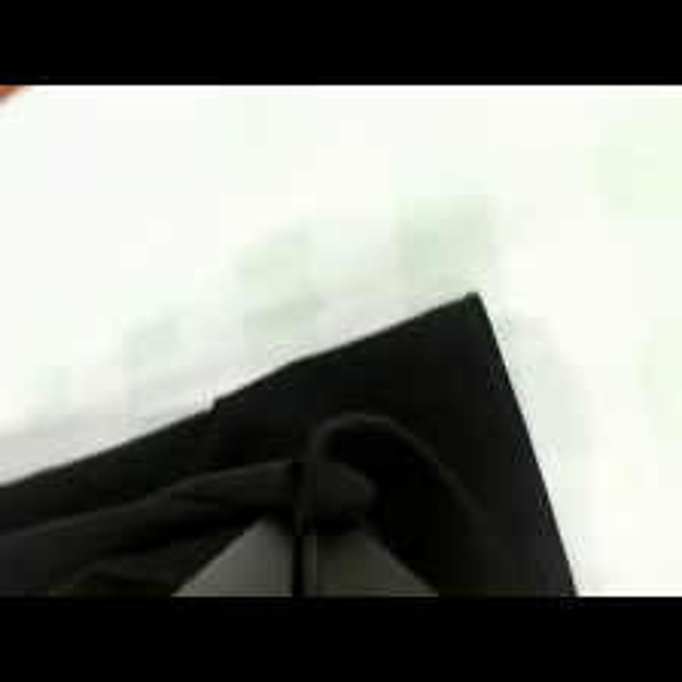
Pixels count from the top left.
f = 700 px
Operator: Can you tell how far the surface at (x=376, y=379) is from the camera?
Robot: 278 millimetres.
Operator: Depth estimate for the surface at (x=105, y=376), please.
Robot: 367 millimetres.
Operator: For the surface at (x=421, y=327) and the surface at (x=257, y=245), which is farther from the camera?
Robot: The surface at (x=257, y=245).
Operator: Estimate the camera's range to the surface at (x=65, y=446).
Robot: 379 millimetres.
